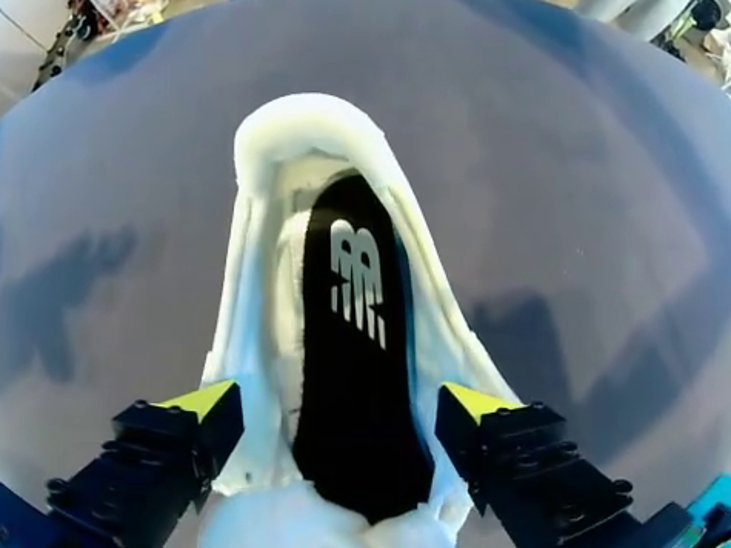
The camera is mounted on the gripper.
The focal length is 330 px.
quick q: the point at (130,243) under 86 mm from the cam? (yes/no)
no
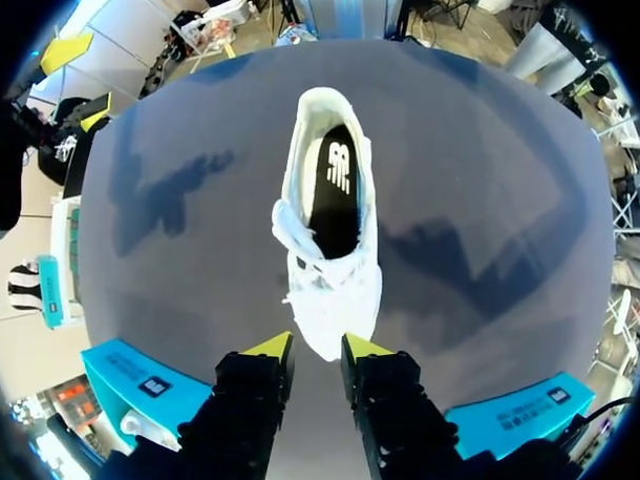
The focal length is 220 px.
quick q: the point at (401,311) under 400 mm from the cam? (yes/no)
yes
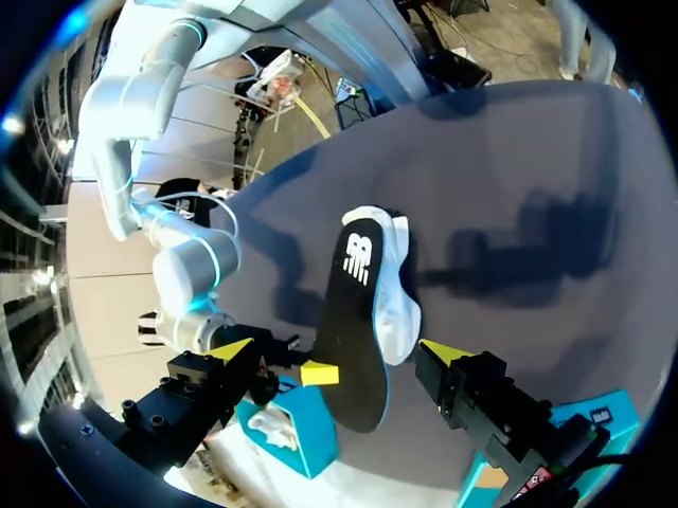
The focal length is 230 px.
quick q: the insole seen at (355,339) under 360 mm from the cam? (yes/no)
yes
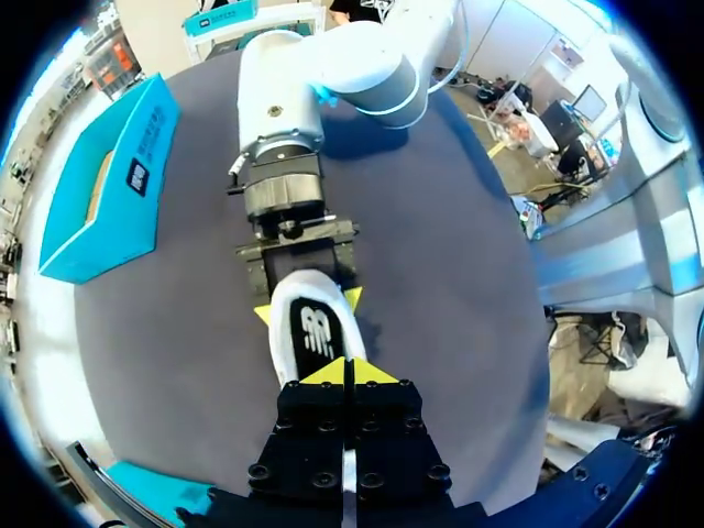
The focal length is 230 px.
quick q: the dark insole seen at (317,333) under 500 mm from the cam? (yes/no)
yes
